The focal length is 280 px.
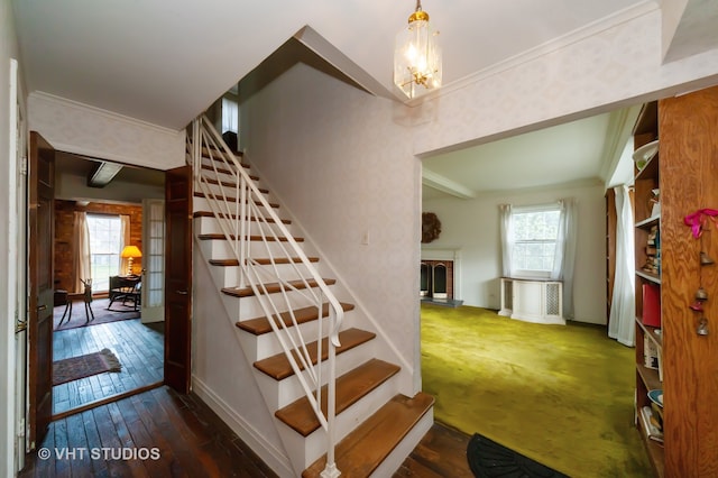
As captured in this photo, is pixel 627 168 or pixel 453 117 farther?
pixel 627 168

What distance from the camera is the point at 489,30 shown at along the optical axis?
149 cm

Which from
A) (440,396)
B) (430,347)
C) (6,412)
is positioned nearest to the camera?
(6,412)

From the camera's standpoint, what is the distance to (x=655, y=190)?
180 cm

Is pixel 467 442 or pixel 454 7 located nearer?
pixel 454 7

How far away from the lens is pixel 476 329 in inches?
174

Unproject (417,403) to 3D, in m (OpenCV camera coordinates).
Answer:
(0.43, 1.20, 2.04)

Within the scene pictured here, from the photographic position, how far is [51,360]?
7.01ft

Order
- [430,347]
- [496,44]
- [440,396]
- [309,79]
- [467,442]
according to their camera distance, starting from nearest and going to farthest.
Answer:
[496,44] → [467,442] → [440,396] → [309,79] → [430,347]

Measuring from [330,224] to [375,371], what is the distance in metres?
1.37

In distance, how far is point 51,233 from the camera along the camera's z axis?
2.17m

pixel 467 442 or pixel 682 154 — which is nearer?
pixel 682 154

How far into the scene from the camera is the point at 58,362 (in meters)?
3.15

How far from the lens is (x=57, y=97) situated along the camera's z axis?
2.09m

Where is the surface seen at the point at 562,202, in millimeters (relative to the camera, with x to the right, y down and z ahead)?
(3621, -648, 4949)

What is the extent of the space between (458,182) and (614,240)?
244 centimetres

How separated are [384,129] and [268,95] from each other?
6.79ft

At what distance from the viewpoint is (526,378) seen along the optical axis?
2771 mm

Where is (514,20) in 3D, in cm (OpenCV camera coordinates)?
(80, -112, 143)

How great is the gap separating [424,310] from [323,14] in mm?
5219

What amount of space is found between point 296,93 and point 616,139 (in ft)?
11.3

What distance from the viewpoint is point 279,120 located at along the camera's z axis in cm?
335

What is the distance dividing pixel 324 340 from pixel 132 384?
6.79 feet
